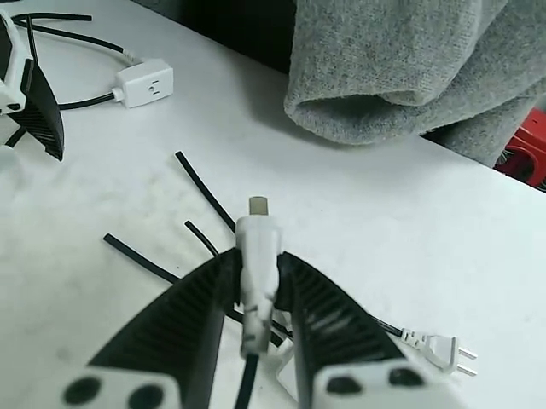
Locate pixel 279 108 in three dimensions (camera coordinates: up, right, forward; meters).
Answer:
(0.102, 0.013, 0.428)

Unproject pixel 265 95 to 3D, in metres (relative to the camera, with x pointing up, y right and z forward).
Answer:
(0.118, -0.003, 0.436)

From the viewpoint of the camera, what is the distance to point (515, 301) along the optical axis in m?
0.33

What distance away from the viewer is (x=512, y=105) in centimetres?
37.4

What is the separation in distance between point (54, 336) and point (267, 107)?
0.29m

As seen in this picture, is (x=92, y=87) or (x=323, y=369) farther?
(x=92, y=87)

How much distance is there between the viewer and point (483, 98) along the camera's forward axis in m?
0.32

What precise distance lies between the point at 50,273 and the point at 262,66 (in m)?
0.34

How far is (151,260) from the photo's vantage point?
0.864 ft

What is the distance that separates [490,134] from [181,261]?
0.35m

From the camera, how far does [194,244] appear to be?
28.1 cm

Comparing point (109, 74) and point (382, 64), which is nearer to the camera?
point (382, 64)

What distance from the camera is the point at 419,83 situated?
0.947ft

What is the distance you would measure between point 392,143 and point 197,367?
1.299ft

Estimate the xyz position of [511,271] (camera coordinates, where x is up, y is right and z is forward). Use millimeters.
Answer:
(-64, 220, 352)

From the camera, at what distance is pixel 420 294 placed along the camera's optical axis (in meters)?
0.31

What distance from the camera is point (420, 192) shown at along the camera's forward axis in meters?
0.39

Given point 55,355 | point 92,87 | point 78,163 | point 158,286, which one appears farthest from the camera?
point 92,87

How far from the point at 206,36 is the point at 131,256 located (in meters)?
0.36

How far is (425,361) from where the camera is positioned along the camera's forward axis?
0.27 metres

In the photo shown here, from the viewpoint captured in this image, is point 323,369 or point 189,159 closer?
point 323,369

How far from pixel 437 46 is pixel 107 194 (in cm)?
26.1

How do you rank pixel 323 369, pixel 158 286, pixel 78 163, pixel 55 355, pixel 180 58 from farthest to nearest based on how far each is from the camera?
pixel 180 58 > pixel 78 163 > pixel 158 286 > pixel 55 355 > pixel 323 369
